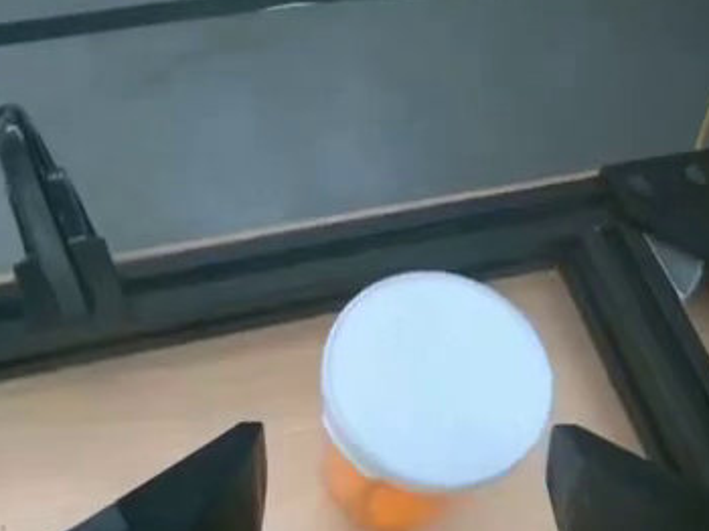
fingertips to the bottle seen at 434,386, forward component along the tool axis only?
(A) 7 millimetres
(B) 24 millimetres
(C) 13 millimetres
B
